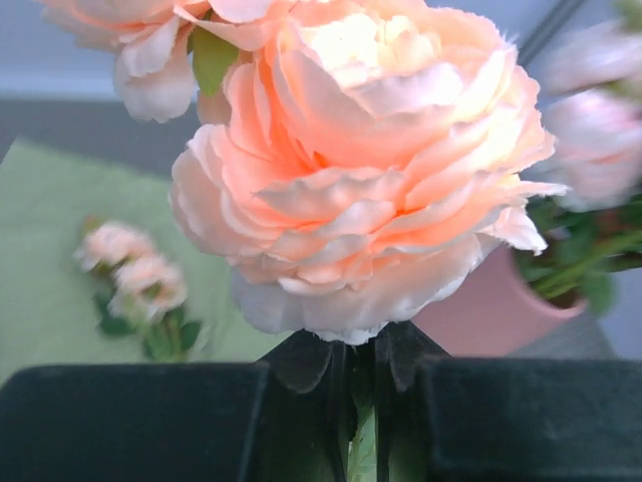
**Question:** Would a stick that only spans the distance from the camera to the flower at pixel [351, 193] be long enough to touch the peach bloom at pixel [115, 243] from the camera?
a: no
b: yes
**Answer:** a

**Question:** Would a rightward swipe starting at the peach bloom at pixel [115, 243], as seen by the camera, head toward the flower at pixel [351, 193]?
a: yes
b: no
**Answer:** a

**Question:** Lowering the maximum range of a depth filter until one of the flower at pixel [351, 193] or the peach bloom at pixel [115, 243] is dropped, which goes first?
a: the flower
b: the peach bloom
**Answer:** b

**Question:** From the viewpoint of someone looking back toward the camera, is the peach bloom at pixel [115, 243] right of the flower at pixel [351, 193]?
a: no
b: yes
**Answer:** b

